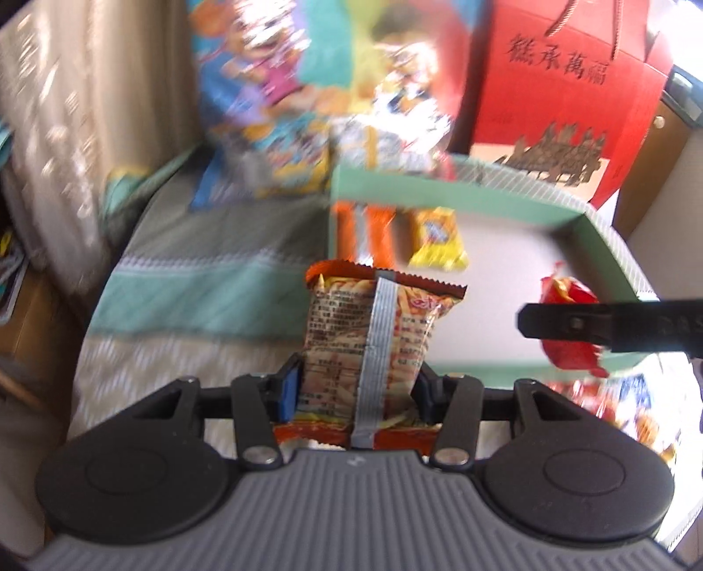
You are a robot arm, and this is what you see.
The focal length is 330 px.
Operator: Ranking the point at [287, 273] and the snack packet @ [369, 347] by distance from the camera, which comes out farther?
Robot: The point at [287, 273].
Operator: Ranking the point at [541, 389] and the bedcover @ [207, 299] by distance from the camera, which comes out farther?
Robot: The bedcover @ [207, 299].
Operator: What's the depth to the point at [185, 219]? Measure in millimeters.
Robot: 356mm.
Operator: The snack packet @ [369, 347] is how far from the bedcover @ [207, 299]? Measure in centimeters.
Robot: 20.3cm.
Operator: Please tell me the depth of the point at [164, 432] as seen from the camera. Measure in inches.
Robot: 2.4in.
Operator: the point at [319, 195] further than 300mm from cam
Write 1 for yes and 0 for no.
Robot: 1
